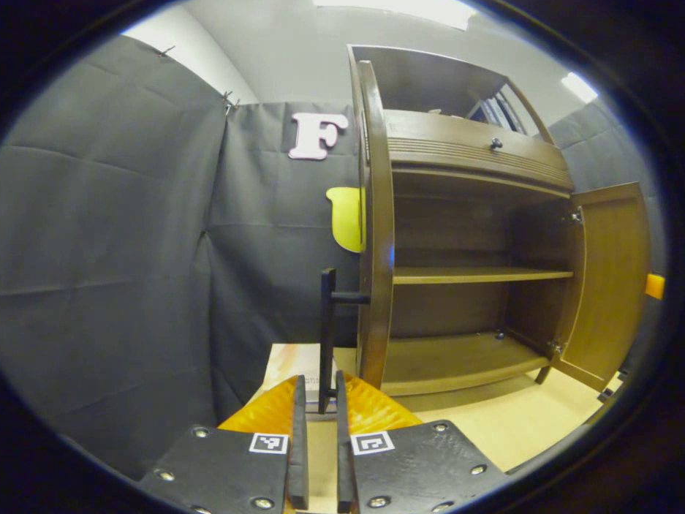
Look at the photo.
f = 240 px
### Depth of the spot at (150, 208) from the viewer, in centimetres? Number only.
56.6

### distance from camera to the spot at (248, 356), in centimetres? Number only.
92.7

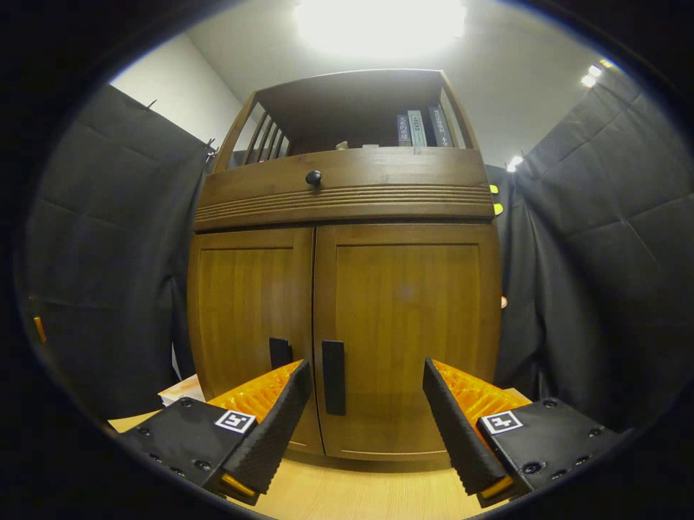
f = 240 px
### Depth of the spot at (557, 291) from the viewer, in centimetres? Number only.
69.1

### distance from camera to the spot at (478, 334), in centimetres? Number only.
27.5

